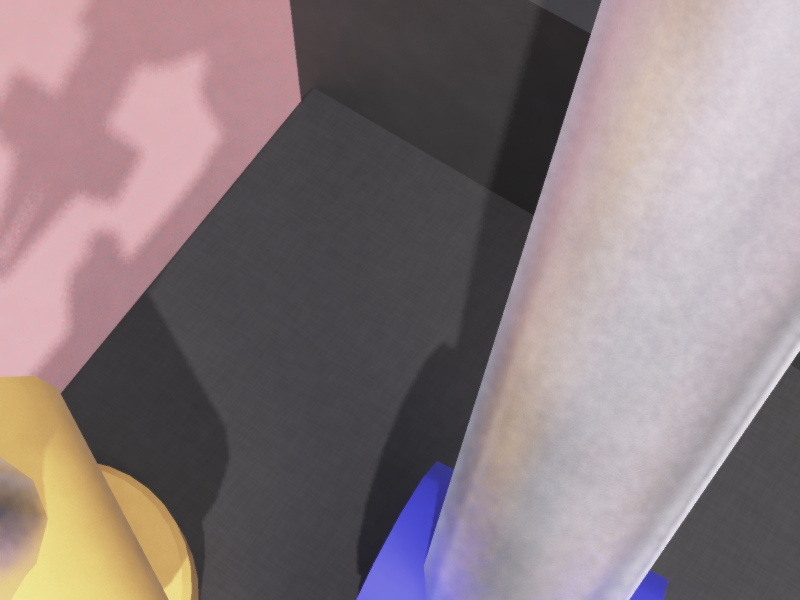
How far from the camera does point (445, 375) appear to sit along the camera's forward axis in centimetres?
73.2

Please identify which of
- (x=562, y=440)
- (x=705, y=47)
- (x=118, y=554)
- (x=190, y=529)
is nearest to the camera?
(x=705, y=47)

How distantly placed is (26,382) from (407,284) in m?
0.26

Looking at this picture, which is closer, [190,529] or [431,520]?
[431,520]

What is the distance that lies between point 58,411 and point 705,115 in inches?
15.47

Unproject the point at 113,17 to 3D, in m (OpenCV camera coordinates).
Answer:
(-0.440, -0.433, 1.962)

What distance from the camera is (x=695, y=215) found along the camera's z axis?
0.28m

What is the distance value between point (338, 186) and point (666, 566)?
294 millimetres

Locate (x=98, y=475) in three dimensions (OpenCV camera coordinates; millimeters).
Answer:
(-135, 79, 573)

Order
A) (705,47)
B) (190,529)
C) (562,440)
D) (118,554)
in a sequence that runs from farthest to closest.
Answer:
(190,529)
(118,554)
(562,440)
(705,47)

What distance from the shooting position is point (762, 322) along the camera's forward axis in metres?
0.31

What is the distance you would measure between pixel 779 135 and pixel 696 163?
0.02 metres

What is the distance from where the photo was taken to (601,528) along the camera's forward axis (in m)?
0.40

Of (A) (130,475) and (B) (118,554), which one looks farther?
(A) (130,475)

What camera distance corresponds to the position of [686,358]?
0.32 m

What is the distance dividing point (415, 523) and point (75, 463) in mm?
150

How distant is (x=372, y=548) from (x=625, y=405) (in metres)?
0.37

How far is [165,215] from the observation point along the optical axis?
5.991 feet

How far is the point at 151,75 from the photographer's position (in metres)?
1.92

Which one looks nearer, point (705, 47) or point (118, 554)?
point (705, 47)

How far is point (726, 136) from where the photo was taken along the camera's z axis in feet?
0.85

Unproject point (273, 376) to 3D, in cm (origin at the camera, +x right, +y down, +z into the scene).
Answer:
(-7.2, 4.4, 73.1)

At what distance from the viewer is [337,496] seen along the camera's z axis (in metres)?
0.70
